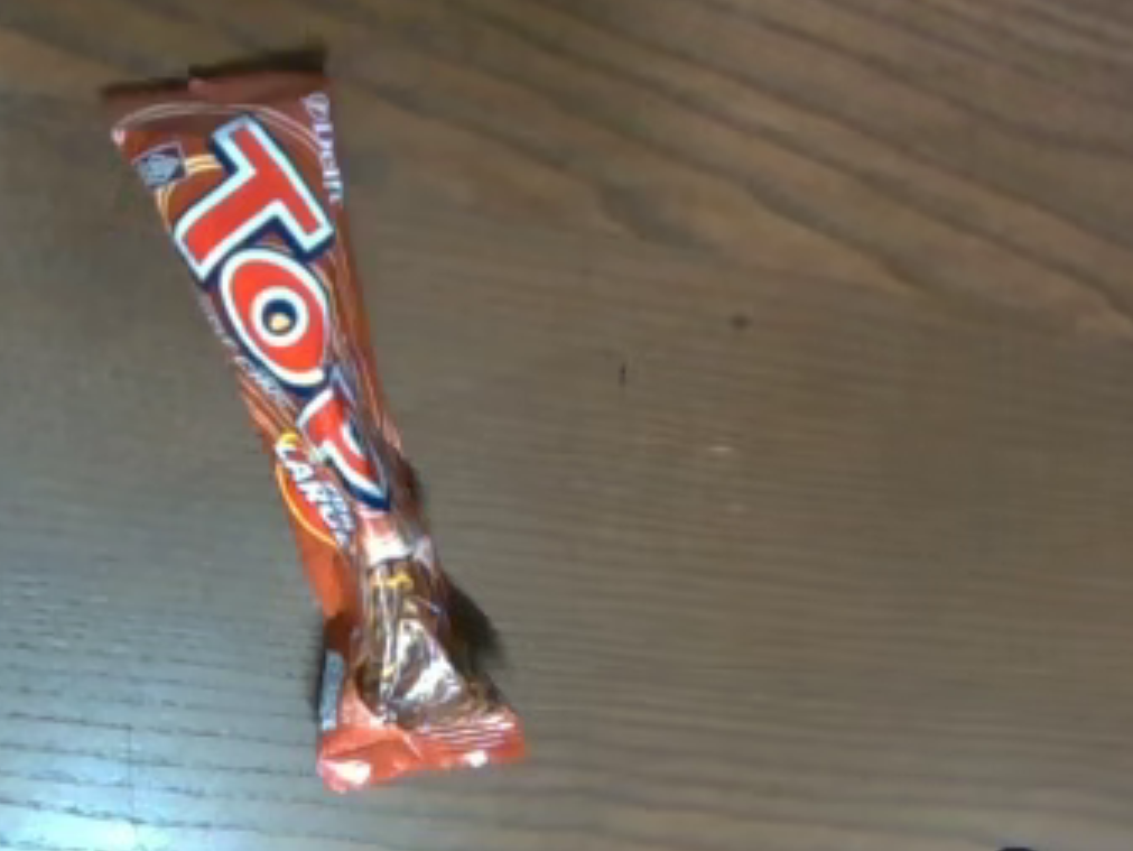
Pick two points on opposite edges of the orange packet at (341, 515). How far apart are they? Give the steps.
Actual span ≈ 17.4 cm
Endpoints: (208, 69), (418, 772)
Span in the image = sqrt((418 - 208)^2 + (772 - 69)^2) = 734 px
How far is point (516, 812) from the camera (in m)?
0.310
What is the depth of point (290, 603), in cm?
28.0
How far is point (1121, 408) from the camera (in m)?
0.351
